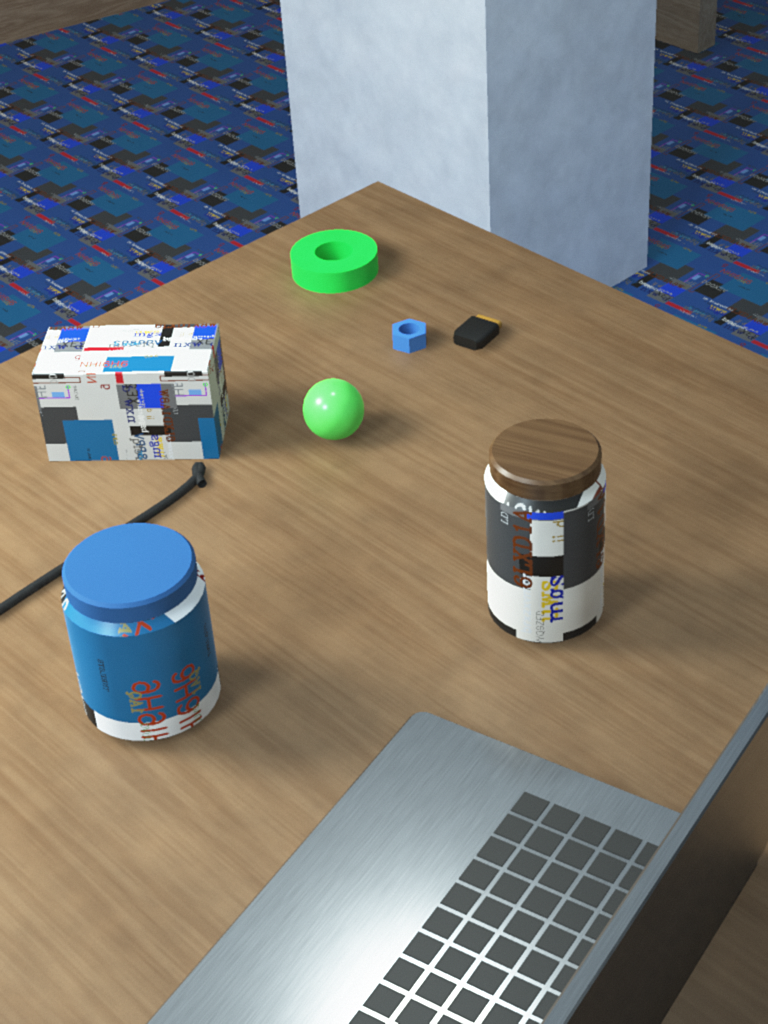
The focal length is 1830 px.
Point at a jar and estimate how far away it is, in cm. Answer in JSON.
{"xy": [140, 631], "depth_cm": 103.9}
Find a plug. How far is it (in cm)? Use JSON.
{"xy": [476, 332], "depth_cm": 141.6}
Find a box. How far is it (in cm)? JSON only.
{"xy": [132, 392], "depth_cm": 128.9}
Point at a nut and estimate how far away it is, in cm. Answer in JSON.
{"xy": [409, 336], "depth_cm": 141.3}
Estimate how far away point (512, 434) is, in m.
1.106
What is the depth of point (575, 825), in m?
1.009
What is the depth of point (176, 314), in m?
1.484
